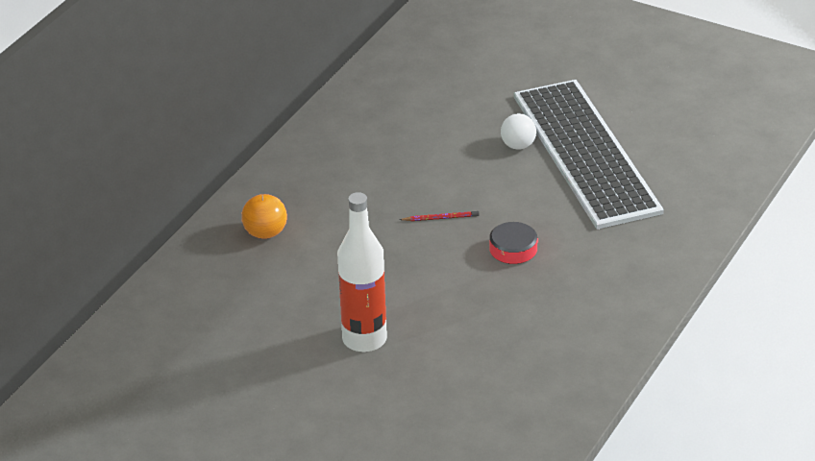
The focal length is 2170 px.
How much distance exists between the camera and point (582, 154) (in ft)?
13.31

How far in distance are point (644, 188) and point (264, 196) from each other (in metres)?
0.69

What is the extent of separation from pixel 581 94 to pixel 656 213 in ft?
1.24

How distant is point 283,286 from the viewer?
3806 millimetres

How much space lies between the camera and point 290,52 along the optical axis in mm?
4242

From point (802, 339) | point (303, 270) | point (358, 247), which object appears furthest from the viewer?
point (802, 339)

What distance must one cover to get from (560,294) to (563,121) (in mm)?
485

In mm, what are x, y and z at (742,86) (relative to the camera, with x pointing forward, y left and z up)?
(4239, -654, 281)

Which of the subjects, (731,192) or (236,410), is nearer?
(236,410)

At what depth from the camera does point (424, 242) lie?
3891 mm

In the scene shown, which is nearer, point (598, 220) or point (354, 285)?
point (354, 285)

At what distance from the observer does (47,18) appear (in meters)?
3.50

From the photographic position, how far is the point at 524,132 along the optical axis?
405.5 cm

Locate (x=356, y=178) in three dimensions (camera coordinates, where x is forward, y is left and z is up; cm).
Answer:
(404.3, 9.6, 9.8)

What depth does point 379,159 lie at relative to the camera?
408.5 centimetres

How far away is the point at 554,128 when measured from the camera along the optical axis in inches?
162.30

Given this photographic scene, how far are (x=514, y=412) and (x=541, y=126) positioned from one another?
76.7 cm
